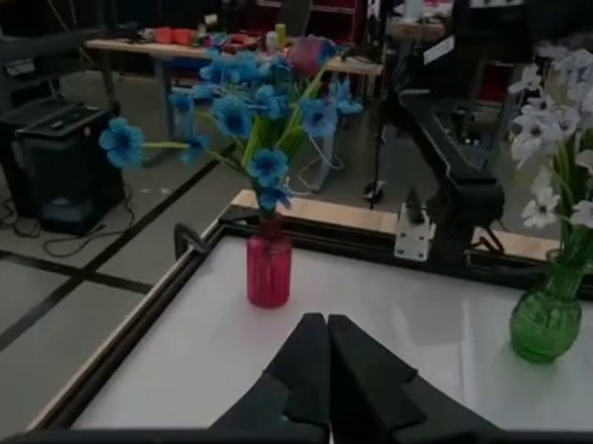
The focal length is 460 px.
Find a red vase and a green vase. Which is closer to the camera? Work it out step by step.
Red vase: pixel (268, 247), depth ≈ 58.6 cm
Green vase: pixel (546, 317), depth ≈ 52.5 cm
Comparison: 52.5 < 58.6
Closer to the camera: green vase
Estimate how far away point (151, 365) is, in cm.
53.3
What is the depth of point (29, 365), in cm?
163.2
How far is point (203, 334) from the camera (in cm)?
58.0
